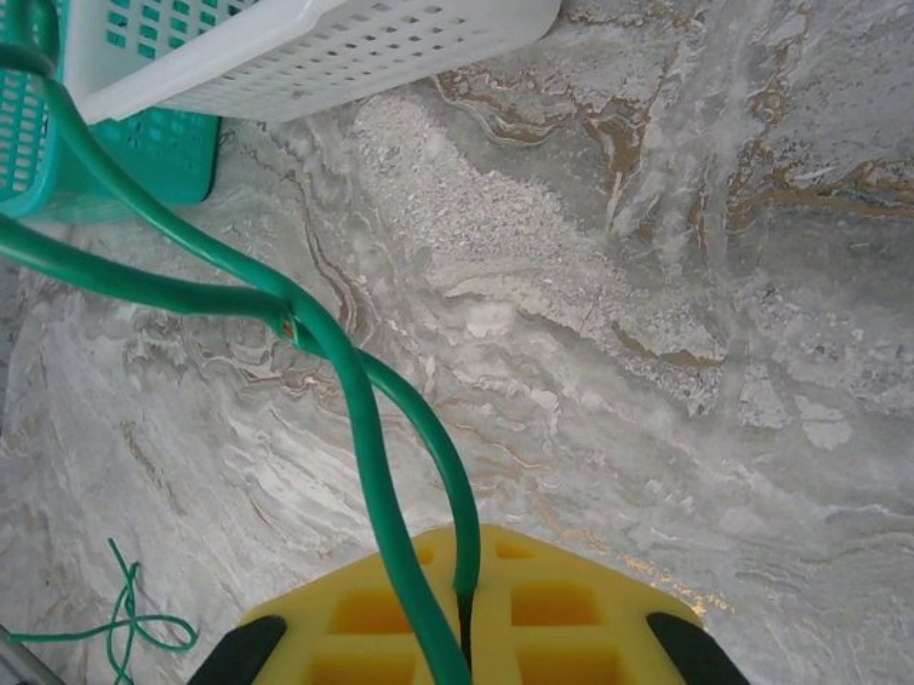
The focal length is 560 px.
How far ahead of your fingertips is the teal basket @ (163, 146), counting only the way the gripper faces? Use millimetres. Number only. 300
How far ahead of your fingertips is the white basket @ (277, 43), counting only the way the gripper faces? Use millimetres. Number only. 128
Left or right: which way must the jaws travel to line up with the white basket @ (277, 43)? left
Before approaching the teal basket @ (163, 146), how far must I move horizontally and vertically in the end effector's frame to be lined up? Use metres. left by 0.186, up by 0.036
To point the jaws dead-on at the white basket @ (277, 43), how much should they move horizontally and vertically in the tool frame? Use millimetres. left by 57, up by 83
